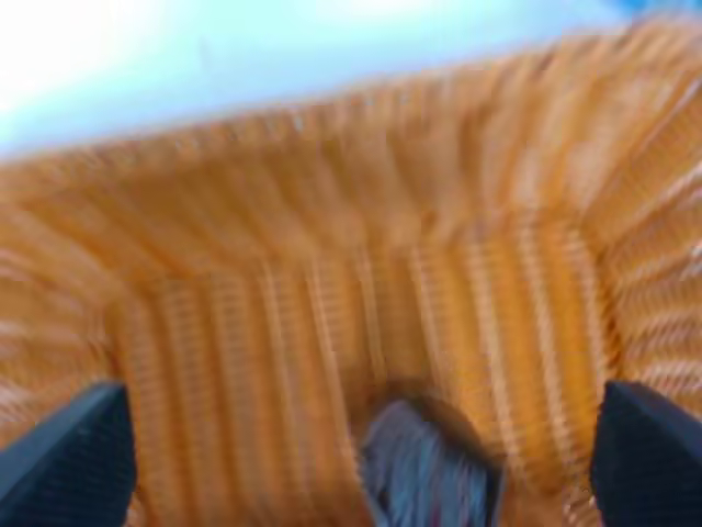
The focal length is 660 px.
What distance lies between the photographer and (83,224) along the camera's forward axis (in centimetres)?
24.1

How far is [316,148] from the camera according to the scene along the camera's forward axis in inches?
8.65

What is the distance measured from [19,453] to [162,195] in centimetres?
15.1

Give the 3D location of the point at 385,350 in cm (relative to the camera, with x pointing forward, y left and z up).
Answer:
(28.6, -1.6, -3.6)

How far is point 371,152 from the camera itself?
22.7cm

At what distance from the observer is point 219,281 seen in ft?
0.961

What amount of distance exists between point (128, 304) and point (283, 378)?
0.077 metres

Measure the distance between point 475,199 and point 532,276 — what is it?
4.3cm

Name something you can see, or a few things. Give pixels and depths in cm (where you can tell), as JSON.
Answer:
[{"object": "wicker basket", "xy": [351, 276], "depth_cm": 28.9}, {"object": "dark tube", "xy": [422, 467]}]

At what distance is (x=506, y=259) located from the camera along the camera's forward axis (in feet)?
0.933

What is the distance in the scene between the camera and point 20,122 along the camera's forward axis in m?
0.323

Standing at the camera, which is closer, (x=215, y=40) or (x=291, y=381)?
(x=291, y=381)

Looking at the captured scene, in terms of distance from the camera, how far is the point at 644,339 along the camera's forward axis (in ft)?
0.866

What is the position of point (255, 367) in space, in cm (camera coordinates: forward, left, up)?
(28.9, 4.1, -4.3)

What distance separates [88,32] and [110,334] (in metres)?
0.149

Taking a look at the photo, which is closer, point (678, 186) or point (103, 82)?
point (678, 186)

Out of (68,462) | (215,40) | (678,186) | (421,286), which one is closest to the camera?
(68,462)

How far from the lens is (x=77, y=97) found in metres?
0.323
